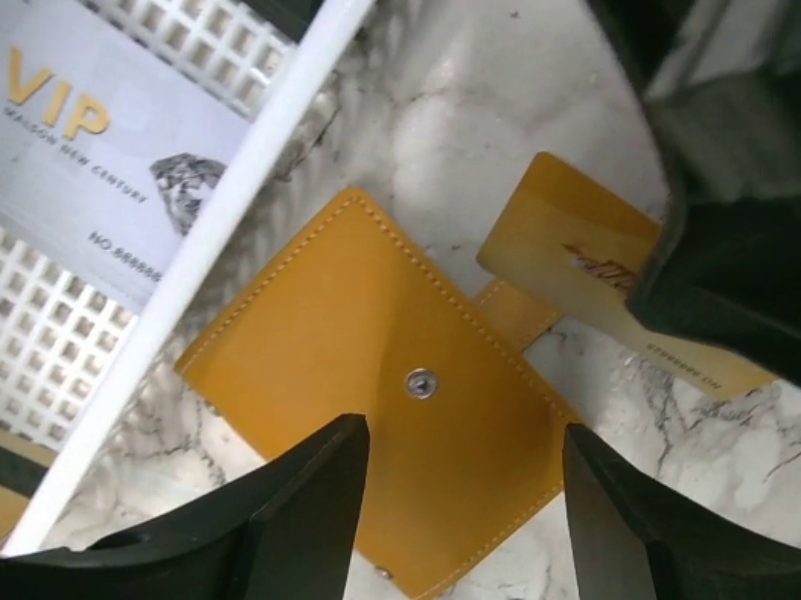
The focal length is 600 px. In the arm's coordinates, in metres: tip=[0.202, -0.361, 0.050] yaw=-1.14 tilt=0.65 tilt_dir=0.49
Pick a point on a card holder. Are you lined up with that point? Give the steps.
Card holder: at (351, 325)
Going straight down, the gripper lands at: (466, 413)
Offset right in the image ~ -0.031 m
Offset up in the image ~ 0.025 m
Image right, in the arm's axes = (cos(yaw), sin(yaw)) = (cos(-1.14), sin(-1.14)) = (0.418, -0.909)
Image up, in the arm's axes = (-sin(yaw), cos(yaw)) = (0.909, 0.418)
Move = offset right * image right + offset up * image up = -0.031 * (0.418, -0.909) + 0.025 * (0.909, 0.418) = (0.010, 0.039) m
Goal = tip + move = (0.202, -0.361) + (0.010, 0.039) = (0.212, -0.322) m
Distance to move = sqrt(0.010**2 + 0.039**2) = 0.040 m
Lined up (within 0.02 m)? 0.040 >= 0.02, so no
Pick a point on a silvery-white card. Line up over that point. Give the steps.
Silvery-white card: at (113, 150)
Going straight down, the gripper lands at: (466, 413)
Offset right in the image ~ -0.090 m
Offset up in the image ~ 0.071 m
Image right, in the arm's axes = (cos(yaw), sin(yaw)) = (cos(-1.14), sin(-1.14)) = (0.418, -0.909)
Image up, in the arm's axes = (-sin(yaw), cos(yaw)) = (0.909, 0.418)
Move = offset right * image right + offset up * image up = -0.090 * (0.418, -0.909) + 0.071 * (0.909, 0.418) = (0.027, 0.111) m
Goal = tip + move = (0.202, -0.361) + (0.027, 0.111) = (0.229, -0.250) m
Distance to move = sqrt(0.027**2 + 0.111**2) = 0.114 m
Lined up before the move (within 0.02 m)? 0.114 >= 0.02, so no
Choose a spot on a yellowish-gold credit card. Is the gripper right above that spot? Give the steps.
Yellowish-gold credit card: at (567, 241)
Going straight down, the gripper lands at: (466, 413)
Offset right in the image ~ 0.025 m
Offset up in the image ~ 0.048 m
Image right, in the arm's axes = (cos(yaw), sin(yaw)) = (cos(-1.14), sin(-1.14)) = (0.418, -0.909)
Image up, in the arm's axes = (-sin(yaw), cos(yaw)) = (0.909, 0.418)
Move = offset right * image right + offset up * image up = 0.025 * (0.418, -0.909) + 0.048 * (0.909, 0.418) = (0.054, -0.003) m
Goal = tip + move = (0.202, -0.361) + (0.054, -0.003) = (0.256, -0.364) m
Distance to move = sqrt(0.054**2 + (-0.003)**2) = 0.054 m
Lined up (within 0.02 m)? 0.054 >= 0.02, so no
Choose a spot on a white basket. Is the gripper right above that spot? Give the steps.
White basket: at (70, 347)
Going straight down, the gripper lands at: (466, 413)
Offset right in the image ~ -0.125 m
Offset up in the image ~ 0.016 m
Image right, in the arm's axes = (cos(yaw), sin(yaw)) = (cos(-1.14), sin(-1.14)) = (0.418, -0.909)
Image up, in the arm's axes = (-sin(yaw), cos(yaw)) = (0.909, 0.418)
Move = offset right * image right + offset up * image up = -0.125 * (0.418, -0.909) + 0.016 * (0.909, 0.418) = (-0.038, 0.120) m
Goal = tip + move = (0.202, -0.361) + (-0.038, 0.120) = (0.164, -0.241) m
Distance to move = sqrt((-0.038)**2 + 0.120**2) = 0.126 m
Lined up (within 0.02 m)? 0.126 >= 0.02, so no
